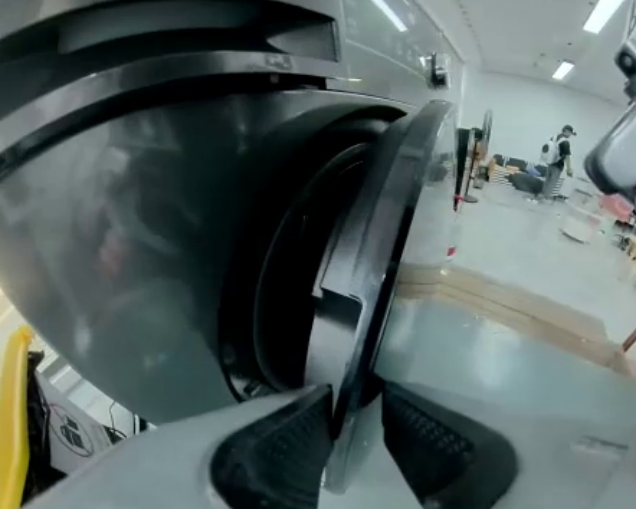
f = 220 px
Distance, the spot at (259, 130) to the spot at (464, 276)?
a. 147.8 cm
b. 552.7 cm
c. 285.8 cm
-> a. 147.8 cm
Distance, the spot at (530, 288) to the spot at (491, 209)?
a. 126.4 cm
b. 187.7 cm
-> b. 187.7 cm
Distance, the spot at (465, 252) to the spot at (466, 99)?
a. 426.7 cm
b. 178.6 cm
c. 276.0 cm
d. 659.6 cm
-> a. 426.7 cm
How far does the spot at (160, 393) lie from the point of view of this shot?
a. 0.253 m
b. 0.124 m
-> b. 0.124 m
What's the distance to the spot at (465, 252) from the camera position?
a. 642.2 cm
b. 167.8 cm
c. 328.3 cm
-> b. 167.8 cm
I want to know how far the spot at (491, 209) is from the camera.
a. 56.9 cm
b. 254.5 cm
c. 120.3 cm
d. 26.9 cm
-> b. 254.5 cm
